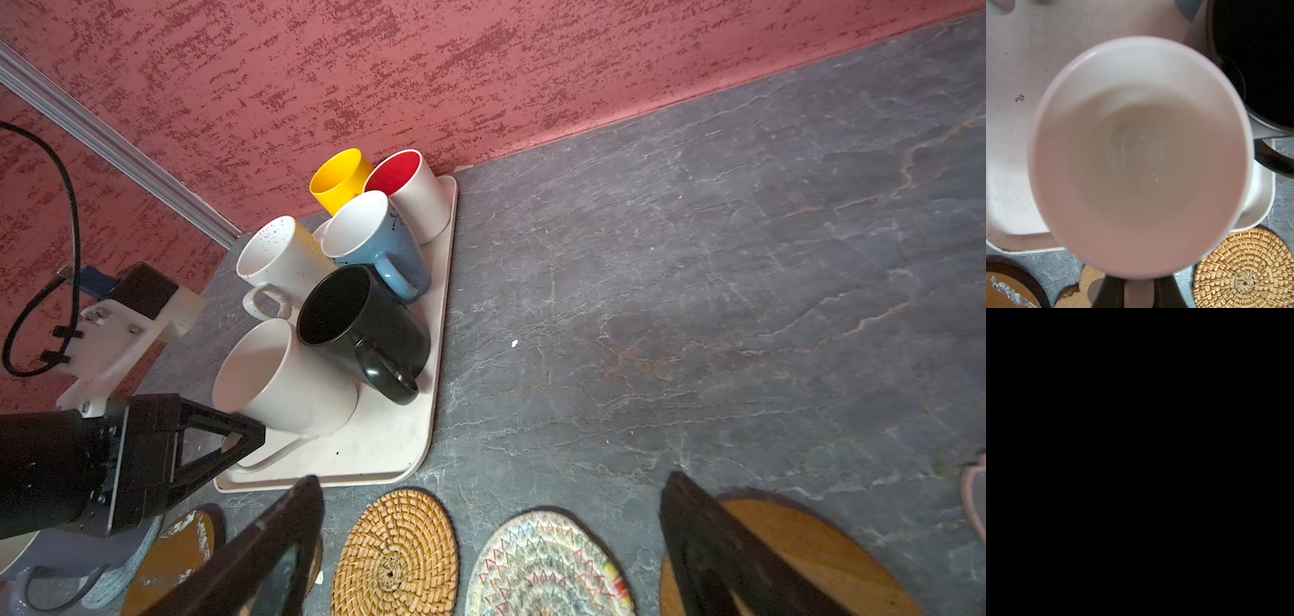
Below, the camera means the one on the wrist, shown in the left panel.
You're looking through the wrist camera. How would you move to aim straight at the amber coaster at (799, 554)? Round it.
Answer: Move the gripper 0.16 m to the right and 0.10 m down.
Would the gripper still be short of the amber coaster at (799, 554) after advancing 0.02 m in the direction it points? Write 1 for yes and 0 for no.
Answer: 1
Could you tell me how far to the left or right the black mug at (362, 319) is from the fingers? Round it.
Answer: I'd say 0.10 m to the left.
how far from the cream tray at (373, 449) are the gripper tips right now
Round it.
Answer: The fingertips are 0.26 m from the cream tray at (373, 449).
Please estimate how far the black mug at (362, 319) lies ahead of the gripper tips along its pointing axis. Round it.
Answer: About 0.19 m.
